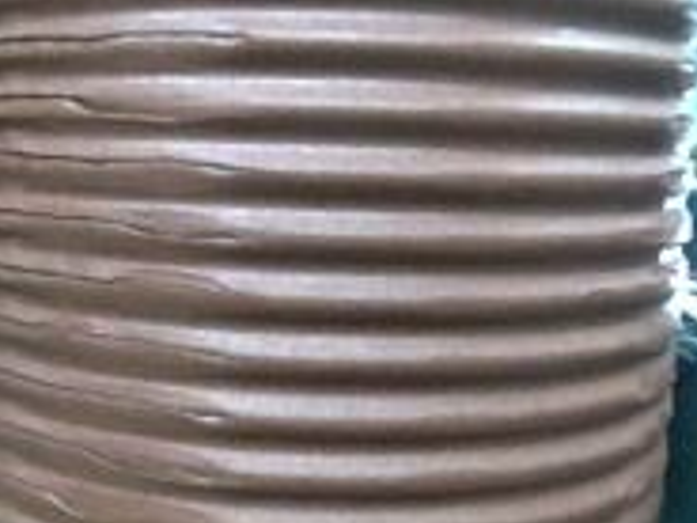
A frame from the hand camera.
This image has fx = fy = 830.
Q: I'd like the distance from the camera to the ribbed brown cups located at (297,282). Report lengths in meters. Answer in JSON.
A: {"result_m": 0.057}
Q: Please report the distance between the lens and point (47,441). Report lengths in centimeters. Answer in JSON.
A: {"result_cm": 5.9}
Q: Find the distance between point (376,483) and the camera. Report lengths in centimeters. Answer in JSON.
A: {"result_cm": 5.9}
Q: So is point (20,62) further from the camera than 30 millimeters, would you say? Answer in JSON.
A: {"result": true}
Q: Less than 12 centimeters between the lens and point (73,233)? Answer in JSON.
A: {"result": true}
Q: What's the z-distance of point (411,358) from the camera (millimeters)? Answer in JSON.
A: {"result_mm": 60}
